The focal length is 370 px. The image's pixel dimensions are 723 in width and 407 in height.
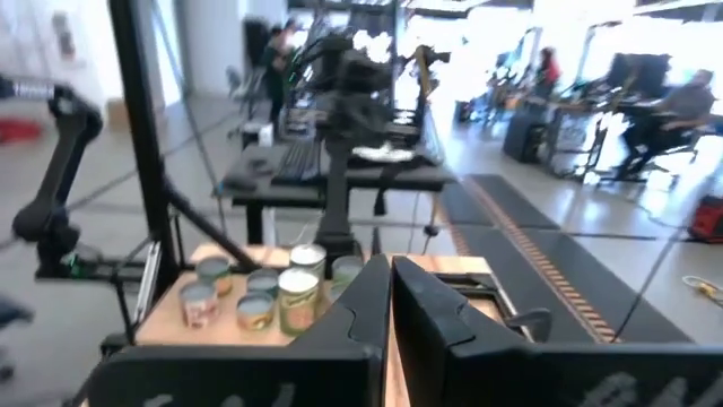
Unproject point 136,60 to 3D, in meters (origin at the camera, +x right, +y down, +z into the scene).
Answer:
(-0.363, -0.240, 0.597)

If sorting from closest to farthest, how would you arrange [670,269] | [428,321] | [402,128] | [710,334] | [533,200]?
[428,321]
[402,128]
[710,334]
[670,269]
[533,200]

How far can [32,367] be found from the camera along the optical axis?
153.3 centimetres

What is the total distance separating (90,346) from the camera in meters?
1.65

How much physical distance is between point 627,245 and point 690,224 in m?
0.89

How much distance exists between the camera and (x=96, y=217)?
2.86 m

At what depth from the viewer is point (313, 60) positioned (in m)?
0.53

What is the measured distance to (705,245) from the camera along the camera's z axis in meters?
3.26

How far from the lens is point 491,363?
0.04 metres

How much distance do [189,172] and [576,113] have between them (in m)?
4.85

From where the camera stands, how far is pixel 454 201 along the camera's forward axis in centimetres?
379.3

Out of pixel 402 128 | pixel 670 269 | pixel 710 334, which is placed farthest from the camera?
pixel 670 269

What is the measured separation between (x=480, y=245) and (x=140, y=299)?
104.58 inches

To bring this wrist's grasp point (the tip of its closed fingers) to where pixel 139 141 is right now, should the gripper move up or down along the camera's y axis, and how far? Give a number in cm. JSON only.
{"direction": "up", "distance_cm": 13.6}

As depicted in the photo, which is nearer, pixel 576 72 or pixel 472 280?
pixel 472 280

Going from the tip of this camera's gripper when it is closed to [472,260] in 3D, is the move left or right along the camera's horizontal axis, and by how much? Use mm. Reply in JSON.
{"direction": "right", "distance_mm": 300}

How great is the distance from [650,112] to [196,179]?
5.23 m

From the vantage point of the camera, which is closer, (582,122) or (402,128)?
(402,128)

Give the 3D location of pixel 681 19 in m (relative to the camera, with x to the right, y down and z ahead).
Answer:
(3.866, -2.234, 4.350)

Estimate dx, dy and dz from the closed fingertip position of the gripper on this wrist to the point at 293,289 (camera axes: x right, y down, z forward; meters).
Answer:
(-0.116, 0.117, 0.492)

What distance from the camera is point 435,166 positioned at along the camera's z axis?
128.8 centimetres

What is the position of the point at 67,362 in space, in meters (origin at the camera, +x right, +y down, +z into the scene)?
(-1.253, 0.668, 1.568)

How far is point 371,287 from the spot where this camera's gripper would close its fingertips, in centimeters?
2.8

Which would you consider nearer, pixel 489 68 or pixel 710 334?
pixel 710 334

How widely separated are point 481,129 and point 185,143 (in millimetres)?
4188

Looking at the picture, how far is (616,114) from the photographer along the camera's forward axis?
461.7 cm

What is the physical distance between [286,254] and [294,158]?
58.7cm
